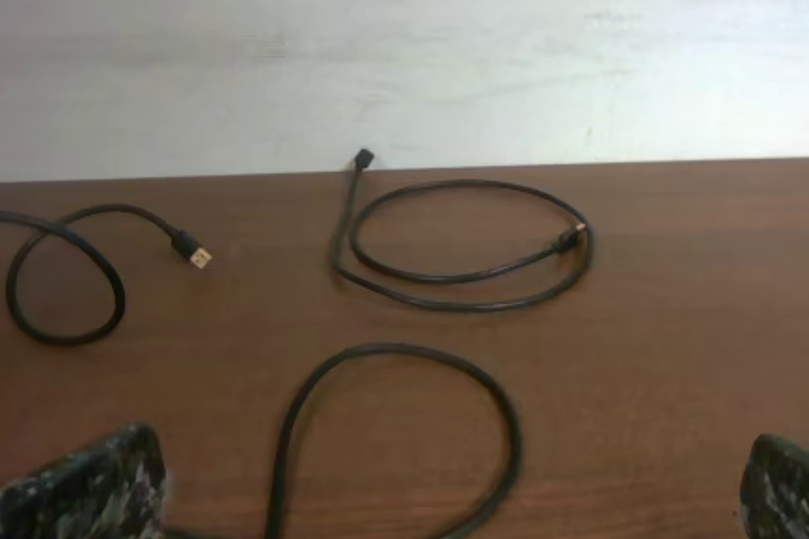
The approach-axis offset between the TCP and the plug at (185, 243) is 0.35 m.
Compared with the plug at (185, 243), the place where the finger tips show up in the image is lower.
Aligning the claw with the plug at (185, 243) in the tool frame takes 0.22 m to the left and 0.13 m down.
